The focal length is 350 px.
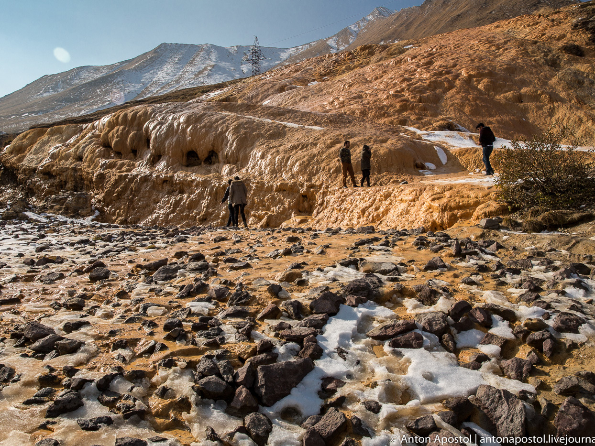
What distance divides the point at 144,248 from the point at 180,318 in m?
3.82

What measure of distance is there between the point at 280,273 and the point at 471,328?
7.05 ft

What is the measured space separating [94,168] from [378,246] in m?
15.2

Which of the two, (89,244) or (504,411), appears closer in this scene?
(504,411)

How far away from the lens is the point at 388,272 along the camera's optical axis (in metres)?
4.22

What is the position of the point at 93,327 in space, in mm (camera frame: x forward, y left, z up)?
(3252, 1915, -978)

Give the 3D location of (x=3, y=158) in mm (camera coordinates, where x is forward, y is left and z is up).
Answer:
(19691, 16841, 3667)

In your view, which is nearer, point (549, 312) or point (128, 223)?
point (549, 312)

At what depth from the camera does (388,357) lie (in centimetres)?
282

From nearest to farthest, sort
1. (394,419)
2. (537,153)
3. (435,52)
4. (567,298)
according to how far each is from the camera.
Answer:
(394,419)
(567,298)
(537,153)
(435,52)

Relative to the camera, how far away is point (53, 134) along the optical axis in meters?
19.4

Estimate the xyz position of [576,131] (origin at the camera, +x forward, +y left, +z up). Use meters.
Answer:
(17.49, -13.56, 4.45)

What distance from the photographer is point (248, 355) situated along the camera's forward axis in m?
2.75

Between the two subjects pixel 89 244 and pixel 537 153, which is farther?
pixel 89 244

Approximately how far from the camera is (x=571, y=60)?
21.1 metres

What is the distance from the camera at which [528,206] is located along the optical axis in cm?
589

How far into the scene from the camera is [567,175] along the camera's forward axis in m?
5.79

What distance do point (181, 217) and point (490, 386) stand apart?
479 inches

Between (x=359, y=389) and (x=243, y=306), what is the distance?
1495 mm

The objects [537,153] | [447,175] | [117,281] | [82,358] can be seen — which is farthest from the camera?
[447,175]

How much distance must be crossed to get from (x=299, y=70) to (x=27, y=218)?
86.3ft

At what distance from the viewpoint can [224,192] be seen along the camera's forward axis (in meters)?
12.6

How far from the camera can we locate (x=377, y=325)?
10.5 ft
